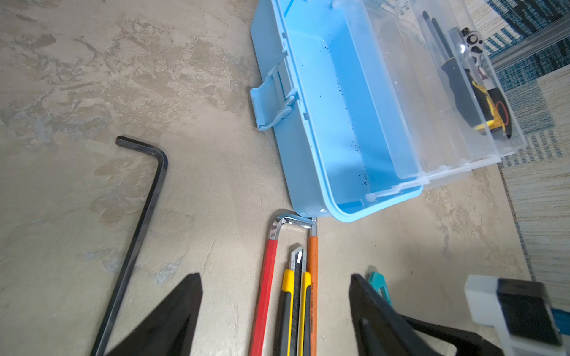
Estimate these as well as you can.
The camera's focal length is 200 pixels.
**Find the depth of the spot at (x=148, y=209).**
Approx. 172 millimetres

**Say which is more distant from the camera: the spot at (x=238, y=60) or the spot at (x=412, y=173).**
The spot at (x=238, y=60)

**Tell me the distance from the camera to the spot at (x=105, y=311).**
Approx. 149 millimetres

